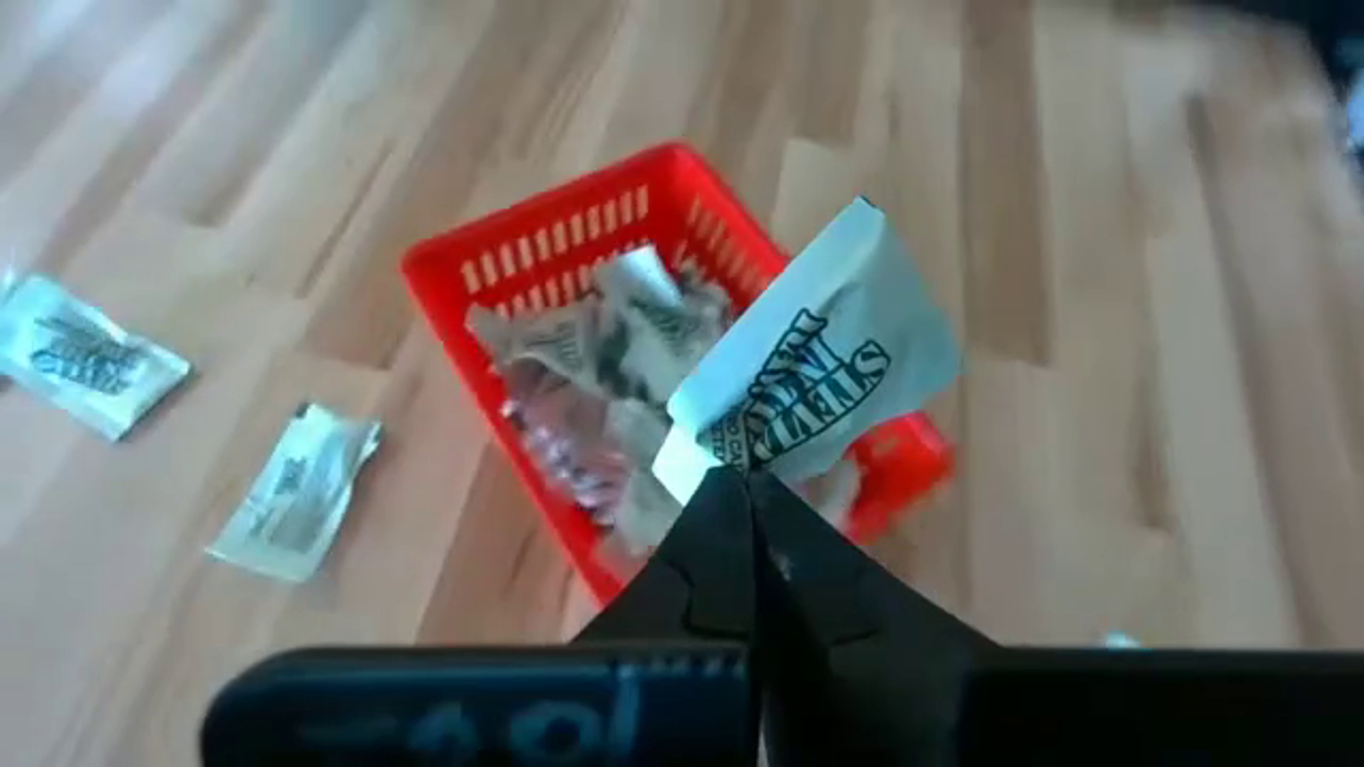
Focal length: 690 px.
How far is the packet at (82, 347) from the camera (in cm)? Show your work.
True size ≈ 3.5 cm
Opposite edges: (52, 399), (103, 313)
Apparent size = sqrt((103 - 52)^2 + (399 - 313)^2) = 100 px
Distance from the camera = focal length * true size / apparent size = 690 * 3.5 / 100 = 24.1 cm
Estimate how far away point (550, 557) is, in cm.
24.1
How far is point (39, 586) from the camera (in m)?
0.22
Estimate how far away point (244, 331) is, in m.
0.27
